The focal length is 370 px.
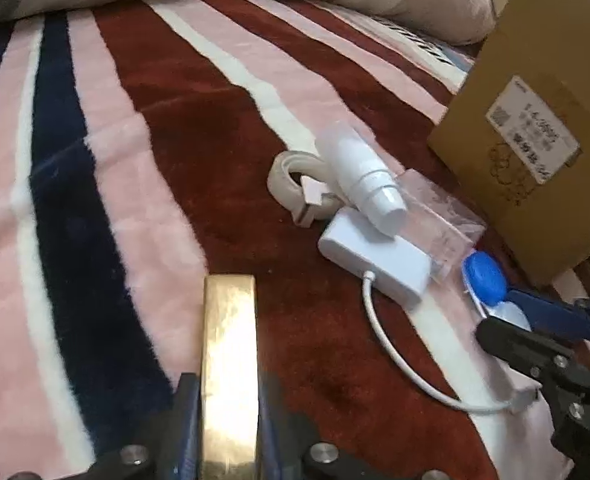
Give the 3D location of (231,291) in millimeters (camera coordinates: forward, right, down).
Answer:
(124, -21, 17)

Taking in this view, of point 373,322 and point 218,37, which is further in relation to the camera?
point 218,37

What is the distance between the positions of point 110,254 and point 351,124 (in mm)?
188

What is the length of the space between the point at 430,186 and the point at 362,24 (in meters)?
0.481

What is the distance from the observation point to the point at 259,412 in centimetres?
9.5

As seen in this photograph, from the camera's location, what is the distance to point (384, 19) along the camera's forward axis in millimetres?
635

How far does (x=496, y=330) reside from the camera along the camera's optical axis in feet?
0.514

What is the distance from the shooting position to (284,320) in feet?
0.458

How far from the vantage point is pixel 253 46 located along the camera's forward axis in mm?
321

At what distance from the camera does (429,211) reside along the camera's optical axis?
17.4 cm

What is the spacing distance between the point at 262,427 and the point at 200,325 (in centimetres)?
5.0

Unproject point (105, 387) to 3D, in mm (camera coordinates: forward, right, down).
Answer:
(101, -60, 47)

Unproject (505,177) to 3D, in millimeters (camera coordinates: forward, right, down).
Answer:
(217, 142, -45)

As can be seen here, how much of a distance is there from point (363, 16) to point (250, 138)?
0.554m

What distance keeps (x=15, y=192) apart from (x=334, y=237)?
149 mm

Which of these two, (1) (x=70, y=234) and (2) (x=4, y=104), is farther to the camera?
(2) (x=4, y=104)

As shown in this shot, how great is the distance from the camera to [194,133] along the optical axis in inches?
7.75

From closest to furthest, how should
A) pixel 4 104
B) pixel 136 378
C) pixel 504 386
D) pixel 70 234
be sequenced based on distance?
pixel 136 378
pixel 70 234
pixel 504 386
pixel 4 104

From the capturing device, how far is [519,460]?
13.2 centimetres

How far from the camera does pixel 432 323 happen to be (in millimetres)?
164

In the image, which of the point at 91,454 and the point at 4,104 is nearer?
the point at 91,454

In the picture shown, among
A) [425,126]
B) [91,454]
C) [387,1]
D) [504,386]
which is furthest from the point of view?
[387,1]

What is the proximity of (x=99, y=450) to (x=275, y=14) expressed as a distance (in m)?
0.516
